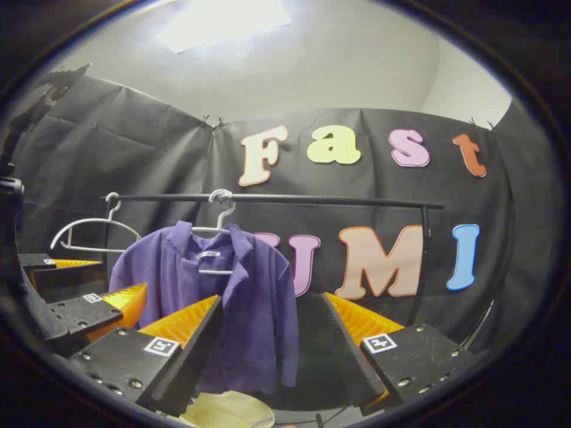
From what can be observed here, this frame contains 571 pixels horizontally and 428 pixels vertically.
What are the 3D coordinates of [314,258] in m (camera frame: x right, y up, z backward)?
(0.109, -0.188, -0.681)

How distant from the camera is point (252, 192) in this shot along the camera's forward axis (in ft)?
2.791

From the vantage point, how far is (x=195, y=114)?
3.225 ft

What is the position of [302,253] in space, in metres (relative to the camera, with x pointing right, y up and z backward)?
(0.065, -0.167, -0.696)

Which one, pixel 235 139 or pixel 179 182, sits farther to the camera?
pixel 235 139

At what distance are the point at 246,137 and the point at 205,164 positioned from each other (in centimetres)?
29.2

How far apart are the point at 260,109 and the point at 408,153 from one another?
95.9 centimetres

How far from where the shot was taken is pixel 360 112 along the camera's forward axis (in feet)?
2.708

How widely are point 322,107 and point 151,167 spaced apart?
0.996 m

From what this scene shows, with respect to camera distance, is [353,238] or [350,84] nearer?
[353,238]

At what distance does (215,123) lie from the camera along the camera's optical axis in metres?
1.123

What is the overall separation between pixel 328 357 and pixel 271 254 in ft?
2.025

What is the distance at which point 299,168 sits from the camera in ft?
2.679

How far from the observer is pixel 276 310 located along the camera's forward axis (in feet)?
1.399

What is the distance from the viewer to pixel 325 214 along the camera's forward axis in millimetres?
713

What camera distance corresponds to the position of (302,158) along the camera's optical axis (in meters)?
0.828

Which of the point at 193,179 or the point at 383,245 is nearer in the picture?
the point at 383,245
